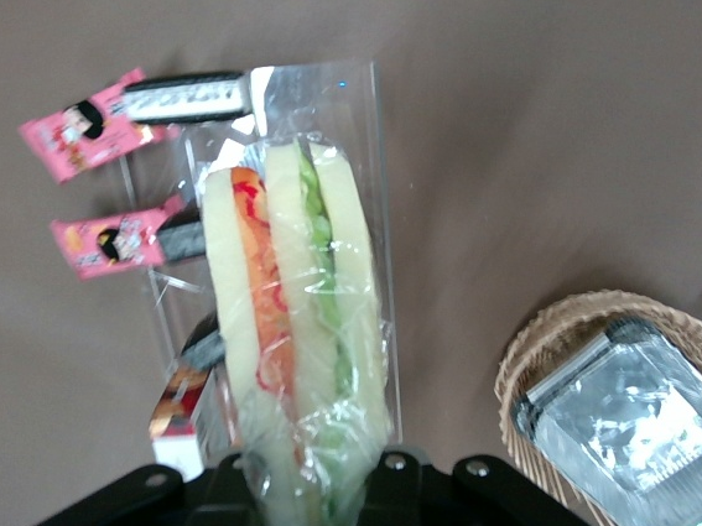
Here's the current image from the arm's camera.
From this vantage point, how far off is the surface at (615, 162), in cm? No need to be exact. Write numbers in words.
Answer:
Forty-four centimetres
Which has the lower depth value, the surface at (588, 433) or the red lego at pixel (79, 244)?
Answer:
Red lego not visible
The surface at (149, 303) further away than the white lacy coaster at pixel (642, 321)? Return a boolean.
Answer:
Can't see any white lacy coaster
